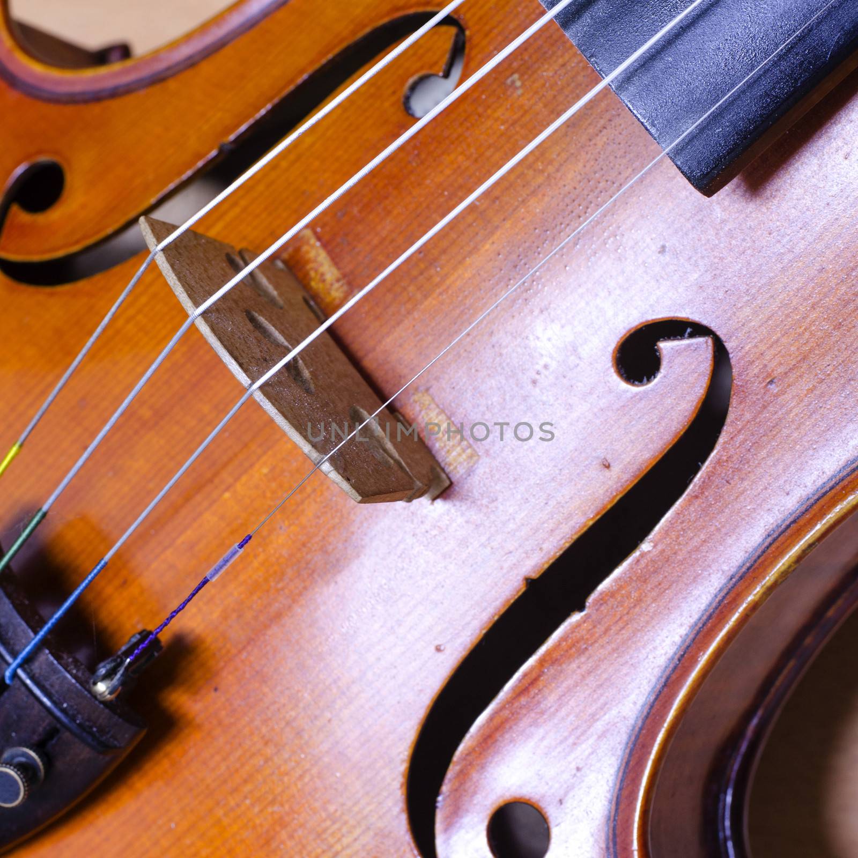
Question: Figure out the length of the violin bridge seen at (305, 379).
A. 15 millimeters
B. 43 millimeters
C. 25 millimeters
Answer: B

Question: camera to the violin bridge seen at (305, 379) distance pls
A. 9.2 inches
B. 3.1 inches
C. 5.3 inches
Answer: C

